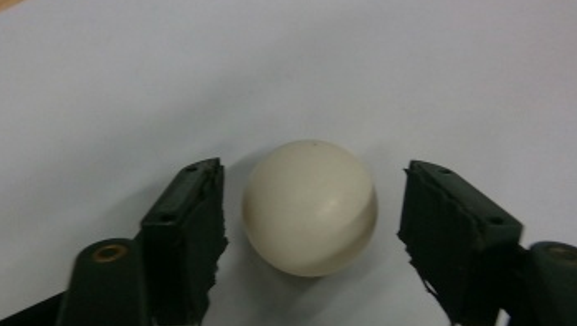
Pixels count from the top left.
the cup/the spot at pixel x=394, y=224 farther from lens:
Not in the image
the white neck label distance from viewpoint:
Not in frame
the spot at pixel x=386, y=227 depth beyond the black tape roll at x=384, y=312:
Not in view
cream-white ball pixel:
x=311, y=207
